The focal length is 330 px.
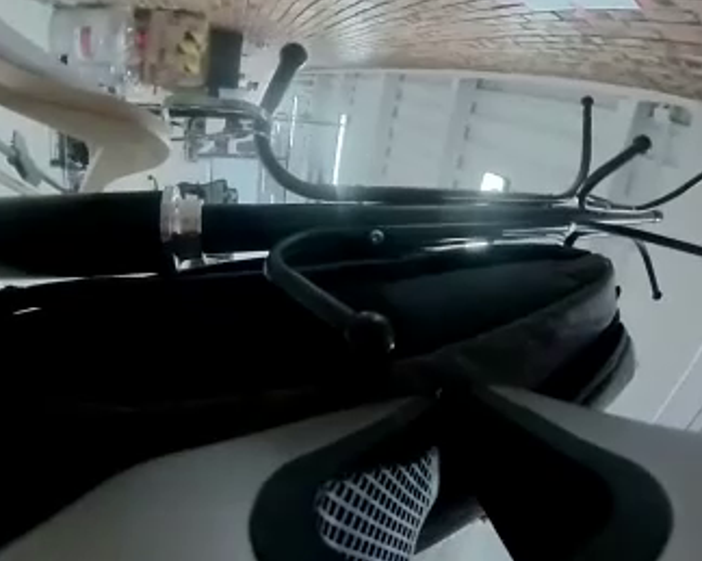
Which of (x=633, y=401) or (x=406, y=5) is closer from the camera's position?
(x=406, y=5)

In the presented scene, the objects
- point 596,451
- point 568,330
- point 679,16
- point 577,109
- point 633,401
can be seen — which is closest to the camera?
point 596,451

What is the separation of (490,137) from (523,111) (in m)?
0.378

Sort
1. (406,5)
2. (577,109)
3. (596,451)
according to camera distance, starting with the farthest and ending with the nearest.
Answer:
(577,109)
(406,5)
(596,451)

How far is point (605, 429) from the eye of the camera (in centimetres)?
5.7

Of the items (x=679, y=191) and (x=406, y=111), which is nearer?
(x=679, y=191)

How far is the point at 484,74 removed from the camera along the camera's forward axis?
1818 mm

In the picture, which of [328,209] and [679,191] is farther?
[679,191]

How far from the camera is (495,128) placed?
7.315 ft

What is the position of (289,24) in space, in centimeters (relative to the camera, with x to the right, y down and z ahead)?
(-42.3, -137.8, 153.0)

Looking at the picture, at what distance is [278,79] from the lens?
0.216 meters

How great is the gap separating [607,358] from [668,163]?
1.840m

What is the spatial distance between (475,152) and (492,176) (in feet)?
2.742

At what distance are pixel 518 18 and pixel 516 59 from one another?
60.5 cm

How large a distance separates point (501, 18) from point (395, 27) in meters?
0.608

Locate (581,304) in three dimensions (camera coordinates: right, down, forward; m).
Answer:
(0.110, 0.015, 0.133)

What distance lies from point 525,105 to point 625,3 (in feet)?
6.089

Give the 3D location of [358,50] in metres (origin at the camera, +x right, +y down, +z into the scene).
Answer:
(-0.027, -1.674, 2.085)

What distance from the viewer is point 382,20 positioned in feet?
3.570

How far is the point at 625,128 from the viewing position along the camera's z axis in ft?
3.831

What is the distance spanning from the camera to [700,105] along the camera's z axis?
0.655 metres

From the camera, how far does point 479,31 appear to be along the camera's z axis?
2.956 feet

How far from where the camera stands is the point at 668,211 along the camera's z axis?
37.72 inches
